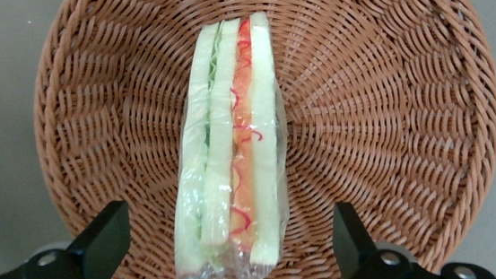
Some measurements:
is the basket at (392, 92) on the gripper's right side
yes
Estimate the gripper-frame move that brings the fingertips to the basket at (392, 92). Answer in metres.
You'd move 0.109 metres right, 0.040 metres up and 0.095 metres forward.
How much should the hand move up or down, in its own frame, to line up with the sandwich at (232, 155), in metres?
The gripper should go 0.021 metres up.
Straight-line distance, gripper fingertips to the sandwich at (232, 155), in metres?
0.025 metres, roughly.
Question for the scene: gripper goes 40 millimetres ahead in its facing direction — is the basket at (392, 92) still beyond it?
yes
